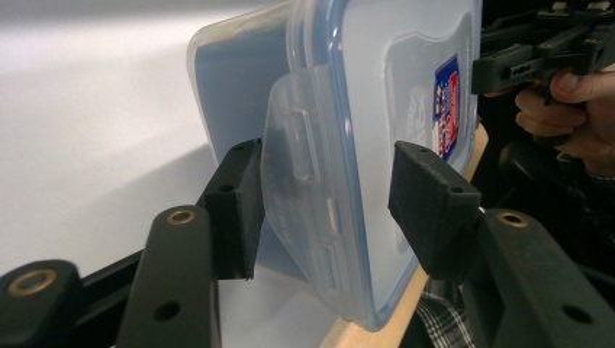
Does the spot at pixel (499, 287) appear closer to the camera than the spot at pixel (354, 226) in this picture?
Yep

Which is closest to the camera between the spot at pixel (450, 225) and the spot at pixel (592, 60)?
The spot at pixel (450, 225)

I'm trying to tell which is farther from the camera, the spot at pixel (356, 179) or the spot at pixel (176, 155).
The spot at pixel (176, 155)

